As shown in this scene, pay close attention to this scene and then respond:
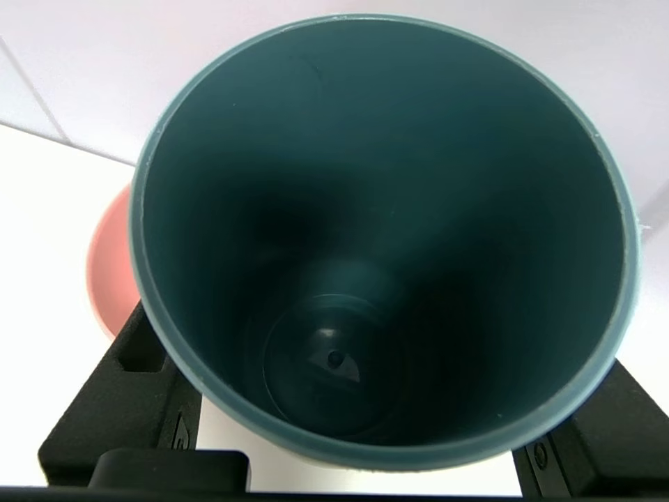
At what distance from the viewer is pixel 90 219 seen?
346mm

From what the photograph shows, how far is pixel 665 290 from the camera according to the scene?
27.6cm

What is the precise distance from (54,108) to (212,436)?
0.278m

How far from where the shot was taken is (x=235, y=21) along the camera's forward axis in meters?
0.215

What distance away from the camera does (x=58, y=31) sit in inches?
10.36

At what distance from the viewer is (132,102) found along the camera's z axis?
0.977ft

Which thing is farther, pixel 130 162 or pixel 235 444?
pixel 130 162

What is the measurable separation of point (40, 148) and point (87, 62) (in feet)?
0.507

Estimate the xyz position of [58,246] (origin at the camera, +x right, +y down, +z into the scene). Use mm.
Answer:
(-212, -3, 332)

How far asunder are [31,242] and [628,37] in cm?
38.6

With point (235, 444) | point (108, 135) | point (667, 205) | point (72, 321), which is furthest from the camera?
point (108, 135)

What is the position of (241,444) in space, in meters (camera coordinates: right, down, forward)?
(-0.055, 0.113, 0.259)

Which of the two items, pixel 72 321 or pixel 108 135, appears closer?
pixel 72 321

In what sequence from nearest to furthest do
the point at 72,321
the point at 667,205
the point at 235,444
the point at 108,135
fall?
the point at 667,205 → the point at 235,444 → the point at 72,321 → the point at 108,135

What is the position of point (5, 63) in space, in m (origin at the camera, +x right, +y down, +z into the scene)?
(-0.239, -0.136, 0.312)

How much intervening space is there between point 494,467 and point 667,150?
18.2 cm

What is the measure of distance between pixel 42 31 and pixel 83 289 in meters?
0.171

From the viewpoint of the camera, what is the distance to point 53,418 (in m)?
0.264

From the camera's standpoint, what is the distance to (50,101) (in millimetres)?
333

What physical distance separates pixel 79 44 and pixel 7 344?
20.2 cm

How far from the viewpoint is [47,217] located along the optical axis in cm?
34.7

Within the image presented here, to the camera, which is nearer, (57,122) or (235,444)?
(235,444)

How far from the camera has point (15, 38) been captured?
0.283m
